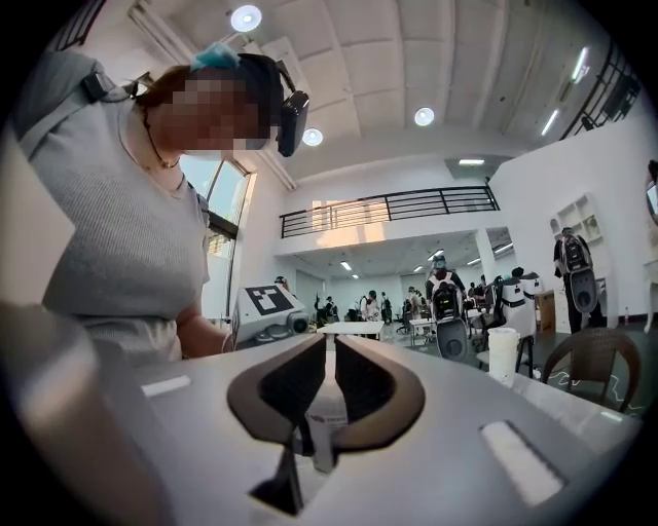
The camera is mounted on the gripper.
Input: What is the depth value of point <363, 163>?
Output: Around 4.09 m.
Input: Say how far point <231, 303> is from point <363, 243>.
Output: roughly 3.08 m
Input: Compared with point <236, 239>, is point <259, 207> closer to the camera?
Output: no
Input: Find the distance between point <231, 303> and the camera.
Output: Estimated at 2.71 m.
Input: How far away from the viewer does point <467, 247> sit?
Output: 4.37 m.
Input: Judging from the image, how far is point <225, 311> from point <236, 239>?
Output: Best guess: 1.53 m.
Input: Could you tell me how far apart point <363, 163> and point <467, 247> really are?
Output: That's roughly 4.43 m.
